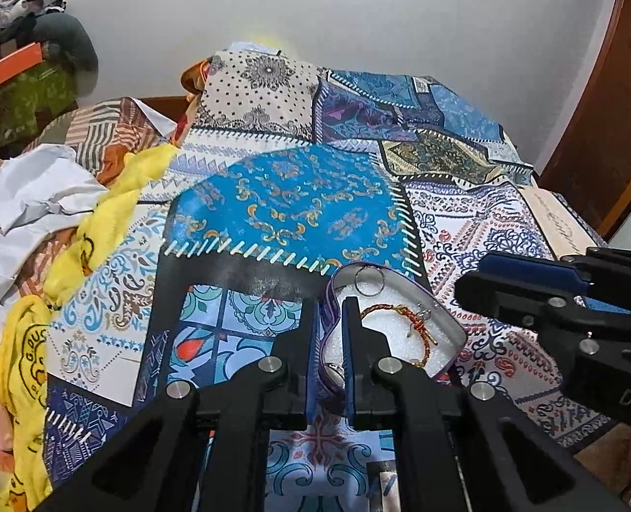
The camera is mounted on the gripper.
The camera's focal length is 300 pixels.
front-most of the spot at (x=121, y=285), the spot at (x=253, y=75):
The spot at (x=121, y=285)
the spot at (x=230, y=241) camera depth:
22.1cm
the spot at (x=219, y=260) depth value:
21.3cm
